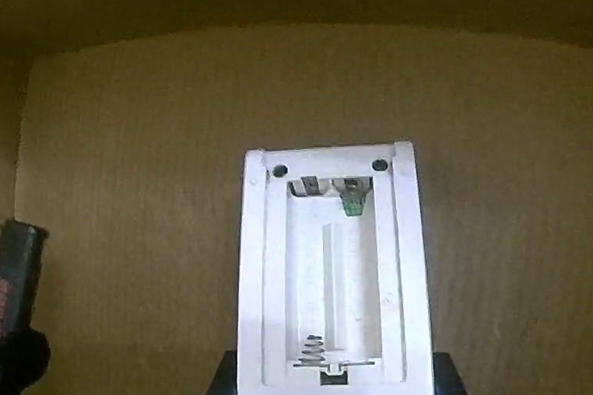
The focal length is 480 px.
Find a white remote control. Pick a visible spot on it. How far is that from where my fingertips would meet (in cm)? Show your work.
Where the fingertips would meet: at (344, 376), depth ≈ 12.9 cm
White remote control: at (333, 342), depth ≈ 11.2 cm
Ahead = object depth − fingertip depth = 11.2 − 12.9 = -1.7 cm
Right of the fingertips ≈ -0.3 cm
Down from the fingertips ≈ -1.3 cm
Total distance = √(ahead² + right² + down²) = √((-1.7)² + (-0.3)² + (-1.3)²) = 2.2 cm
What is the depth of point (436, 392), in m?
0.105
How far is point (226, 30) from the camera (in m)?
0.141
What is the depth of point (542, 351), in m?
0.121
